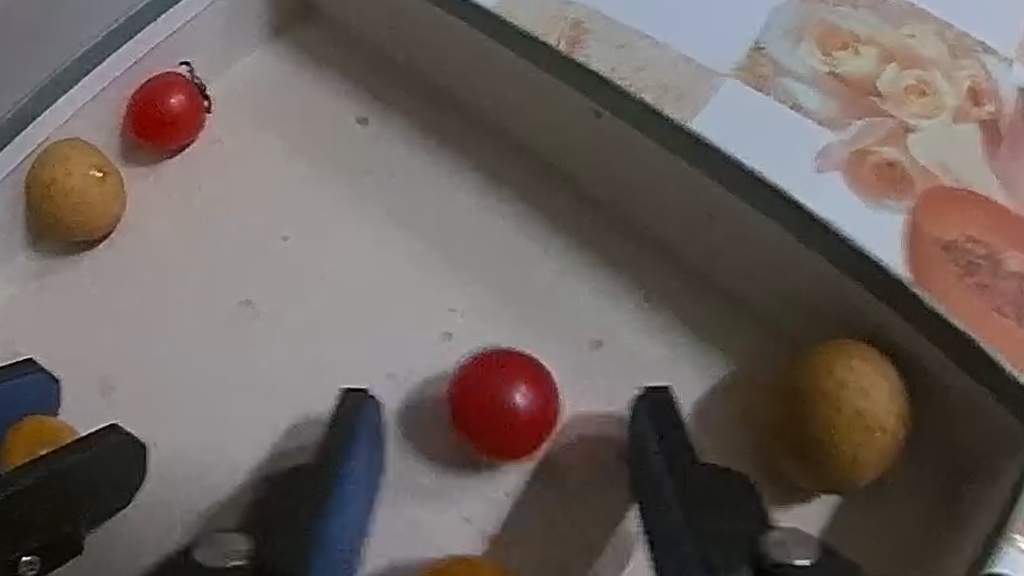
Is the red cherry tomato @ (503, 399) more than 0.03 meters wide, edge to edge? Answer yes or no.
no
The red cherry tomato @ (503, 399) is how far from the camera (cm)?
11.6 centimeters
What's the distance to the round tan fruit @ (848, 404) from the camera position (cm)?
10.4 centimeters
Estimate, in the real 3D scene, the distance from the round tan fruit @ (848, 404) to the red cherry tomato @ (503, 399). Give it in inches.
2.2 inches
